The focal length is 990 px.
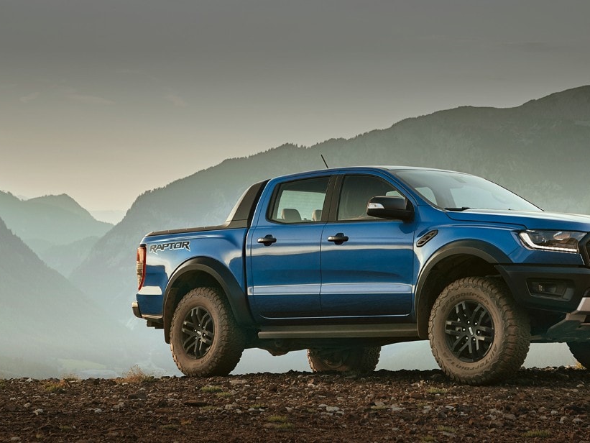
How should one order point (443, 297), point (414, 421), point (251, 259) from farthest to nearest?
1. point (251, 259)
2. point (443, 297)
3. point (414, 421)

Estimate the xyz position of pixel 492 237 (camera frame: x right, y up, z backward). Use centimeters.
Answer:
(181, -15, -907)

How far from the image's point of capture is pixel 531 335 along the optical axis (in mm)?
9271

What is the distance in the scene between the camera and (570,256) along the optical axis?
887cm

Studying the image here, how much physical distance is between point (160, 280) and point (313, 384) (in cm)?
286

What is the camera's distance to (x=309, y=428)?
756 cm

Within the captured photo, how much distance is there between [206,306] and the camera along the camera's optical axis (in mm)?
11599

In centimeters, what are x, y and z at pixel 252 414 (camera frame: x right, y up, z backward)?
(-35, -161, -825)

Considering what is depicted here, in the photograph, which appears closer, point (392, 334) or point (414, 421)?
point (414, 421)

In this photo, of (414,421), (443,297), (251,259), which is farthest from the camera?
(251,259)

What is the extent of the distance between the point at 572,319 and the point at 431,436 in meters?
2.40

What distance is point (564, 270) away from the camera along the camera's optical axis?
347 inches

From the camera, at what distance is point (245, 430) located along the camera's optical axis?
7498 mm

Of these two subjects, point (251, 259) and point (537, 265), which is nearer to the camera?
point (537, 265)

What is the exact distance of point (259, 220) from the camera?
11.2 meters

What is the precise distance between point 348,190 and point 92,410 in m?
3.62

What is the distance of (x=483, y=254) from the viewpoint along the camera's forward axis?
904cm

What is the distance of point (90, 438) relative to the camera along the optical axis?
7.26m

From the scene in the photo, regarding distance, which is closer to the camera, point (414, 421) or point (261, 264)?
point (414, 421)

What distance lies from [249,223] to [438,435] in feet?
15.2

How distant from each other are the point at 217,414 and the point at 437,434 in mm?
1995

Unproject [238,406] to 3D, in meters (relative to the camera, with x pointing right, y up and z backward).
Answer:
(-0.50, -1.62, -8.71)

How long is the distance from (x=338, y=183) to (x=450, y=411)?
10.9 feet
